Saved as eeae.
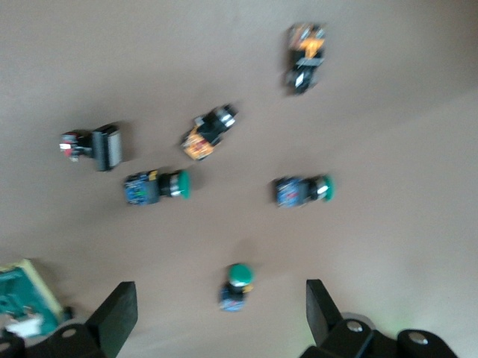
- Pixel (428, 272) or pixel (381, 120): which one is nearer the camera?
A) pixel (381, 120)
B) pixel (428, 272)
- A
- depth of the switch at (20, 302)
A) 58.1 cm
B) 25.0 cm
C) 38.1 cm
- C
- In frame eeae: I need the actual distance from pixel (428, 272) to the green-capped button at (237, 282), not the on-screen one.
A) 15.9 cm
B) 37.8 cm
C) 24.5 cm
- B
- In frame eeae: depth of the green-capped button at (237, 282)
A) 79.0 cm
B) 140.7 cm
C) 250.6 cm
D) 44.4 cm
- D
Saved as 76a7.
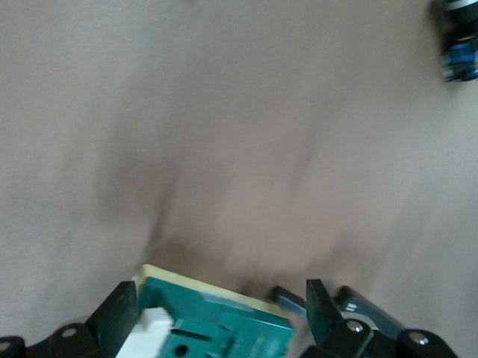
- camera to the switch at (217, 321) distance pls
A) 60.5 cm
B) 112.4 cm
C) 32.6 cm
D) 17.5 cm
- D
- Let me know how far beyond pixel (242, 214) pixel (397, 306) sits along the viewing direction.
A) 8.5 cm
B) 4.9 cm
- A
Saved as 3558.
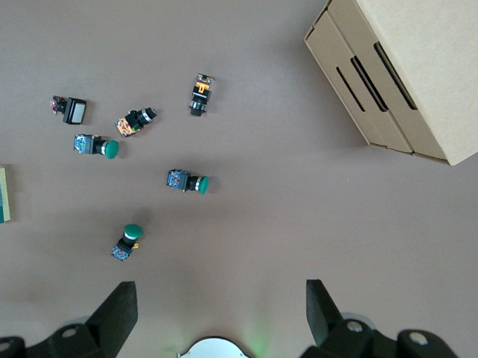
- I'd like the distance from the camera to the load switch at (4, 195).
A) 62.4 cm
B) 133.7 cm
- A
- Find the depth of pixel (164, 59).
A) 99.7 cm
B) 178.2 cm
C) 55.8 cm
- C
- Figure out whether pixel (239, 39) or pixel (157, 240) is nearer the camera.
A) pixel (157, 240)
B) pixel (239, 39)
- B
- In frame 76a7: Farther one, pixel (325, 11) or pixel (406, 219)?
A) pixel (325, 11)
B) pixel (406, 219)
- B
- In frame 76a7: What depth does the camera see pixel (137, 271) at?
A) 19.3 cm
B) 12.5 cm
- A
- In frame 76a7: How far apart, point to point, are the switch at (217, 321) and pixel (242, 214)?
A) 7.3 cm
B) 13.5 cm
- A
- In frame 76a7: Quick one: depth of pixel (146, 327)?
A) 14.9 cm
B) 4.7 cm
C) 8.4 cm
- A
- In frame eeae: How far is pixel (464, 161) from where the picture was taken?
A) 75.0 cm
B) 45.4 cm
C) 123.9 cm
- B
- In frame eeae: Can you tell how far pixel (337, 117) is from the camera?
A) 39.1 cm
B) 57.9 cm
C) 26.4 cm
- A
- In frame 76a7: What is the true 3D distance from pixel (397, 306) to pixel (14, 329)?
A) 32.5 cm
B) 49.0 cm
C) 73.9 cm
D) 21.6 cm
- A
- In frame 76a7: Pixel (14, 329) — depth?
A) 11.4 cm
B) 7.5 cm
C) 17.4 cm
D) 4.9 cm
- C
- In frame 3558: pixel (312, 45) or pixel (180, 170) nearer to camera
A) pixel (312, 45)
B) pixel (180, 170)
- A
